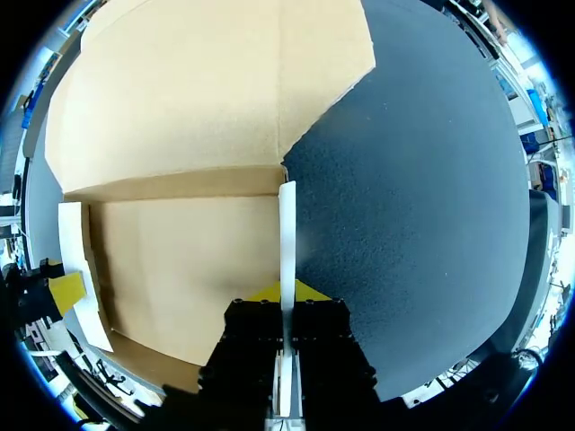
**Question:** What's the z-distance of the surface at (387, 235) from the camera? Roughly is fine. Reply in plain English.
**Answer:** Roughly 109 mm from the viewpoint.

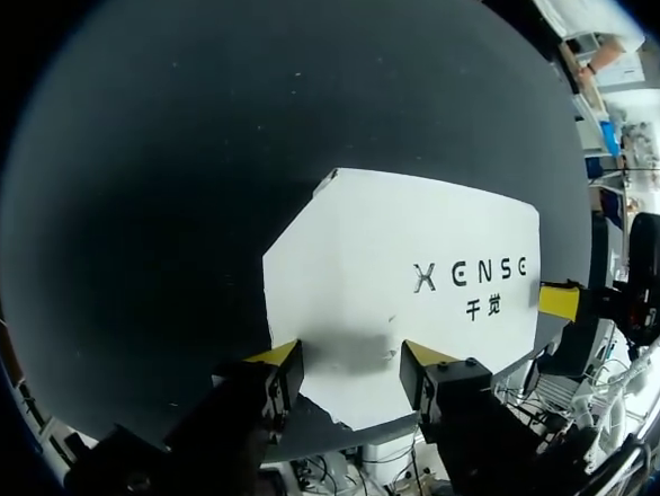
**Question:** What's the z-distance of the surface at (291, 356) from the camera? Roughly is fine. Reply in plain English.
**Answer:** Roughly 103 mm from the viewpoint.

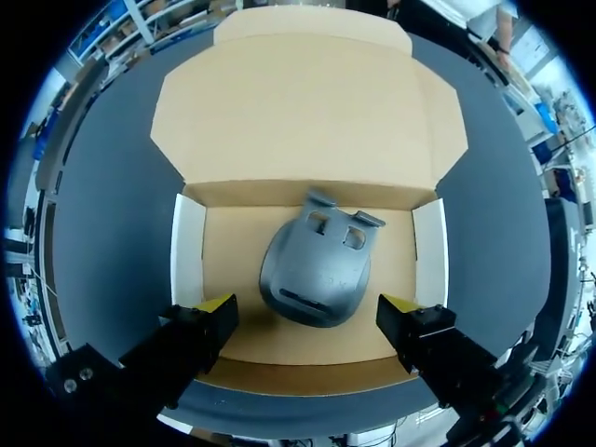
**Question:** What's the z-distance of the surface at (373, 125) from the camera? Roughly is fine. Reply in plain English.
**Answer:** Roughly 124 mm from the viewpoint.

